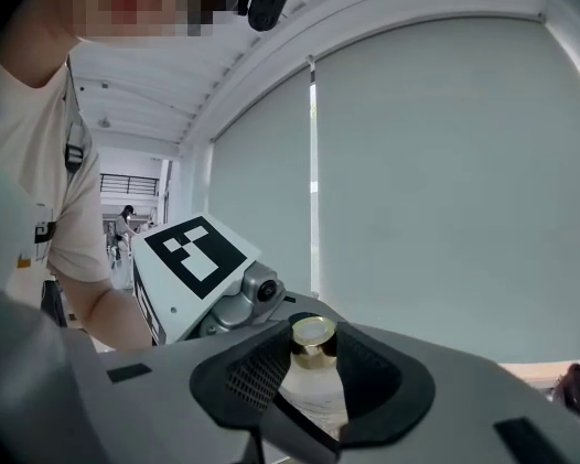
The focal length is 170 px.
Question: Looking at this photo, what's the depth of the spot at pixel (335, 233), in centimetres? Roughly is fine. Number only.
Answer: 89

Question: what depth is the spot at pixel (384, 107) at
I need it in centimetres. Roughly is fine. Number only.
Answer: 68

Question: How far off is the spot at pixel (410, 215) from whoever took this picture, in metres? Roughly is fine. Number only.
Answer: 0.61

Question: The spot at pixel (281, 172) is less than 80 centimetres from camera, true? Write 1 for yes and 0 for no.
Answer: 0

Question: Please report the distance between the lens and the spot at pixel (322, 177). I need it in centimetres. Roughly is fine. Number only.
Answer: 96

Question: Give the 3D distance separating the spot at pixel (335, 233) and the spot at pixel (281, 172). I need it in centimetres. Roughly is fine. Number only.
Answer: 65

